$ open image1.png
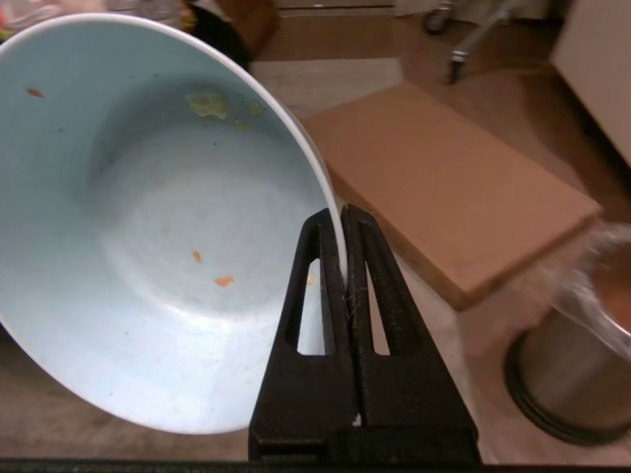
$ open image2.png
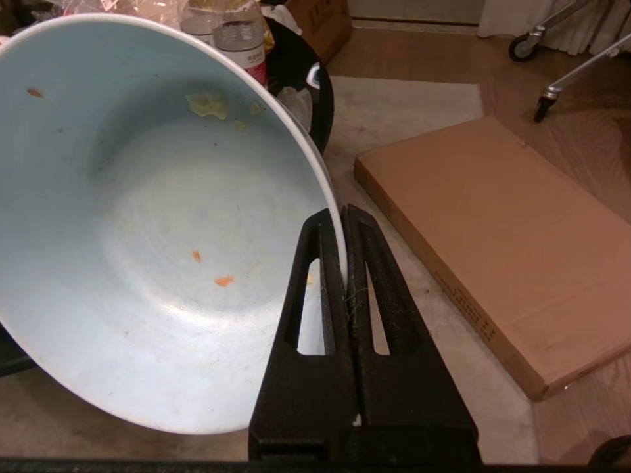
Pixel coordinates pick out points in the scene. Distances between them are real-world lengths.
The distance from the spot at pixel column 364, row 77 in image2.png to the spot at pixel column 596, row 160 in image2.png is 0.817 m.
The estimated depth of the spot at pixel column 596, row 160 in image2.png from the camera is 1.280 m.
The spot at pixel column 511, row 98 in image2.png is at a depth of 1.490 m.
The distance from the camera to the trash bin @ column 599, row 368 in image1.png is 0.616 m.
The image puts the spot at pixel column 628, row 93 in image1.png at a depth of 1.149 m.
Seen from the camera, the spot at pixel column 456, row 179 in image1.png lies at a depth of 1.078 m.
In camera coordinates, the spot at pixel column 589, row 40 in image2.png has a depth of 1.661 m.
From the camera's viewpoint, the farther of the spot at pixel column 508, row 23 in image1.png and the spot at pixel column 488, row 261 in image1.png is the spot at pixel column 508, row 23 in image1.png.
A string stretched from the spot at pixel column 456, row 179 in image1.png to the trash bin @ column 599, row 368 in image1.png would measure 0.572 m.
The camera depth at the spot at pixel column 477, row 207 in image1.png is 1.016 m.
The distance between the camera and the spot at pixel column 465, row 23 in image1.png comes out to 1.874 m.
